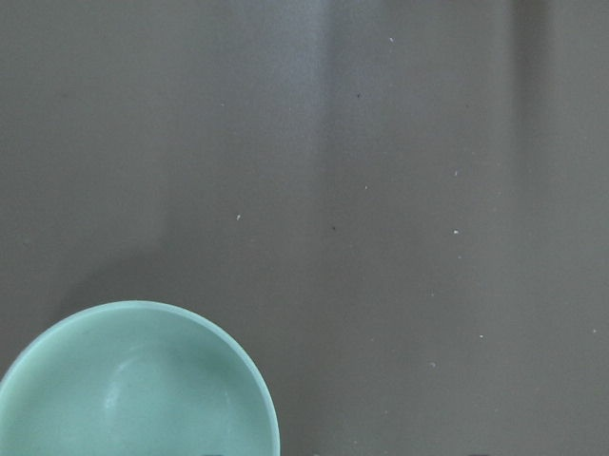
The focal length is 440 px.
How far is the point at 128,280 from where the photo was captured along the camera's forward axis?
0.26 meters

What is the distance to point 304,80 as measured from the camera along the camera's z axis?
0.28 m

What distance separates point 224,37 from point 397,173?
140mm

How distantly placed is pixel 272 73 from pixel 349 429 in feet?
0.73

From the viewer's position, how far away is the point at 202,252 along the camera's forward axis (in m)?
0.27

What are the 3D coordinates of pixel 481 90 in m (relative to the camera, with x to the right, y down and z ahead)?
(0.112, -0.087, 0.281)

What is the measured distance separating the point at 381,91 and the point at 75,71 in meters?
0.19

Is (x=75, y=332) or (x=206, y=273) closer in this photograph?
(x=75, y=332)

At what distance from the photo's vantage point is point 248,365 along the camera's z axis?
0.20 meters

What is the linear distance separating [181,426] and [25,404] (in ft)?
0.27

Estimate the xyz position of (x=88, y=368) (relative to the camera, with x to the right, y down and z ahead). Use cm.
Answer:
(-11.6, 7.6, 23.5)

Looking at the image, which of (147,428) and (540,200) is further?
(540,200)

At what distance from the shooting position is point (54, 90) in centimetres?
27.4

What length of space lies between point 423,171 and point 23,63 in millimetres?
260

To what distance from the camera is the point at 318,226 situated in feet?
0.88

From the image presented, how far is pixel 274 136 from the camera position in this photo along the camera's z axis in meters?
0.28

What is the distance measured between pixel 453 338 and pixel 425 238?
0.203ft

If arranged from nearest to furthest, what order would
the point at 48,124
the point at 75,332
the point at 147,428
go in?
the point at 75,332
the point at 147,428
the point at 48,124

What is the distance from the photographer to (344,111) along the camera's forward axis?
0.910ft

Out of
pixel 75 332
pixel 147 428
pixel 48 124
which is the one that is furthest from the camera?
pixel 48 124

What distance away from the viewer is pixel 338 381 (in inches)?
10.21

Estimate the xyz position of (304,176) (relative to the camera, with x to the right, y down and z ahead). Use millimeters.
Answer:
(0, -31, 272)
